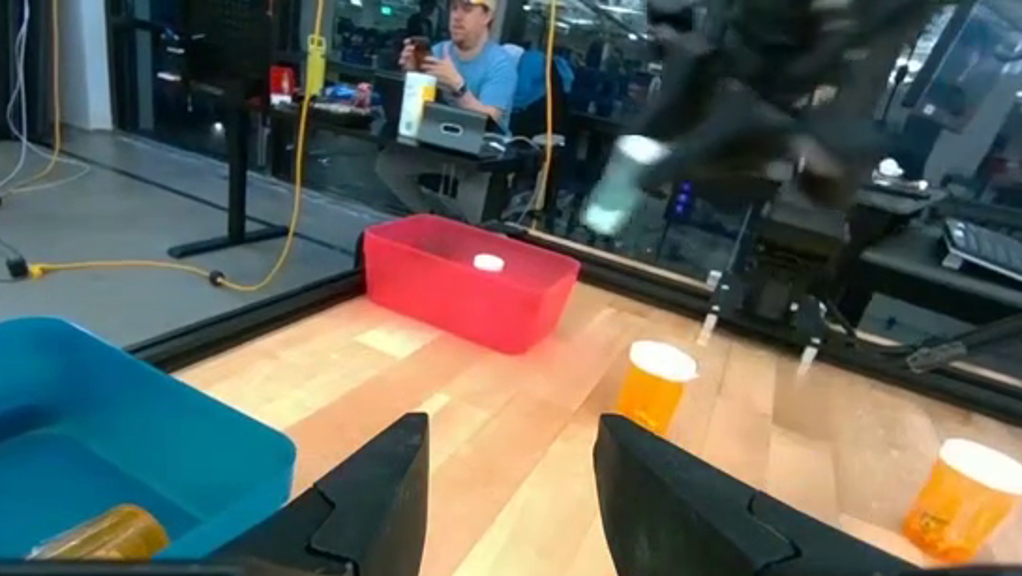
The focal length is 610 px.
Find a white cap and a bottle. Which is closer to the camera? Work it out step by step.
White cap: at (659, 357), depth ≈ 42.7 cm
Bottle: at (124, 535), depth ≈ 22.9 cm
Comparison: 22.9 < 42.7
Closer: bottle
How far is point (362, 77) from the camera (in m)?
2.807
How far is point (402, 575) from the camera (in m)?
0.083
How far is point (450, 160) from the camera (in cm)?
221.1
